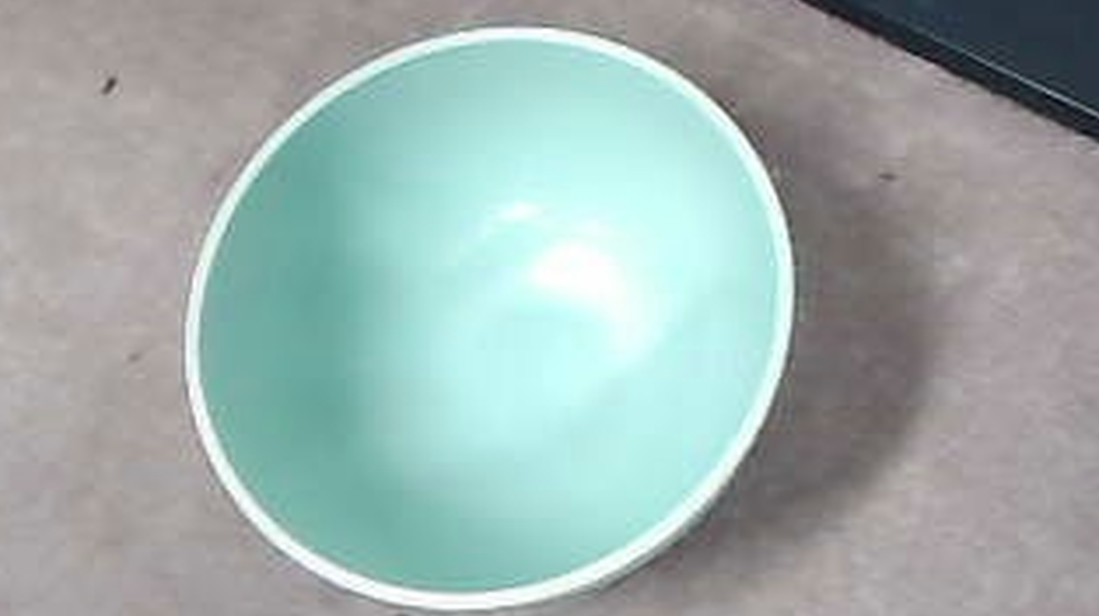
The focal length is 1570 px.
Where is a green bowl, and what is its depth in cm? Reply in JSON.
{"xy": [495, 316], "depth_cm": 35.6}
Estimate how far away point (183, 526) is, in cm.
37.0
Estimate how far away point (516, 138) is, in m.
0.336
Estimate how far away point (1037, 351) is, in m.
0.328
